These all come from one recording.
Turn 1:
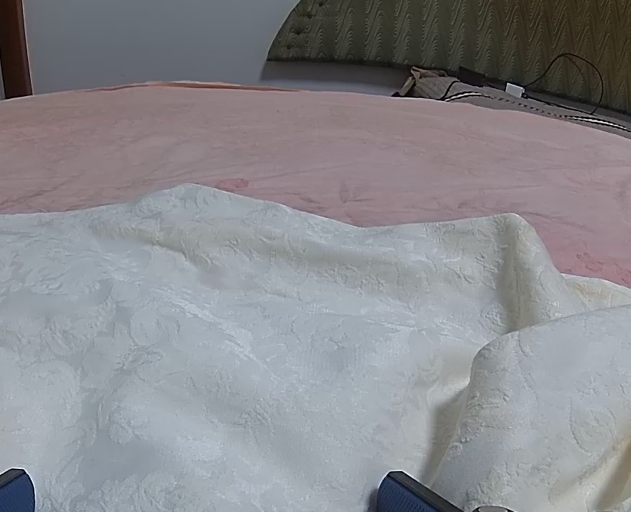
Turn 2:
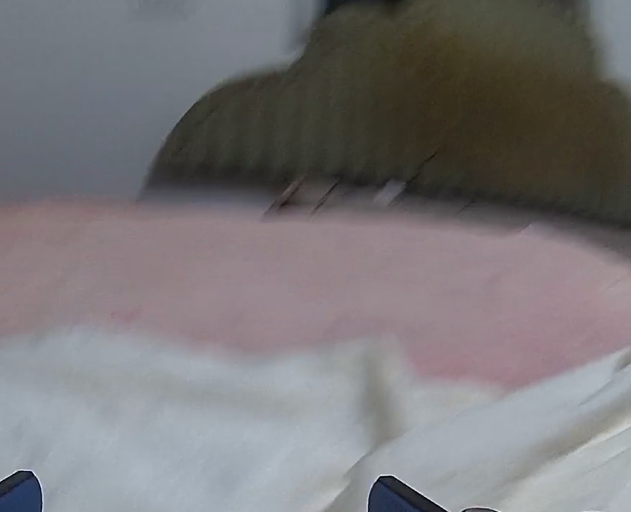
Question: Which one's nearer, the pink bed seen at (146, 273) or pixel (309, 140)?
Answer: the pink bed seen at (146, 273)

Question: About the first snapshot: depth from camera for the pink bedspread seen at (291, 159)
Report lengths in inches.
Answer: about 17.3 inches

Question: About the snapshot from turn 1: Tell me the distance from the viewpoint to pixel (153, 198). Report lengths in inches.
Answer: about 11.6 inches

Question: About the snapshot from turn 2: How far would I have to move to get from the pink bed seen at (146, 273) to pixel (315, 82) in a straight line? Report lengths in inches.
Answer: about 46.4 inches

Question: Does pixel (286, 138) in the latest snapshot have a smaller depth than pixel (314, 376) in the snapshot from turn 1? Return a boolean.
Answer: false

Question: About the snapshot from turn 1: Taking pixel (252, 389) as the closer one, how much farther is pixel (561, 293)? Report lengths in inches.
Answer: about 1.8 inches

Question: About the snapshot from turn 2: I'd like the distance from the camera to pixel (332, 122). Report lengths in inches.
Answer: about 61.3 inches

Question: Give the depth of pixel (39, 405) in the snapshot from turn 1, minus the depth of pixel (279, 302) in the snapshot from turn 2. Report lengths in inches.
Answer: -11.1 inches

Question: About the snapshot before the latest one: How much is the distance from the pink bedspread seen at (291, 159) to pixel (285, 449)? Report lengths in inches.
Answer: about 12.5 inches

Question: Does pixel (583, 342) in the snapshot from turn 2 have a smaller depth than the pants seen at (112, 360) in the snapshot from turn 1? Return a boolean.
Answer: false

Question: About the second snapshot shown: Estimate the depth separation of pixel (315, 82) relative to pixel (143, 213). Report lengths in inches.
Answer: about 32.3 inches

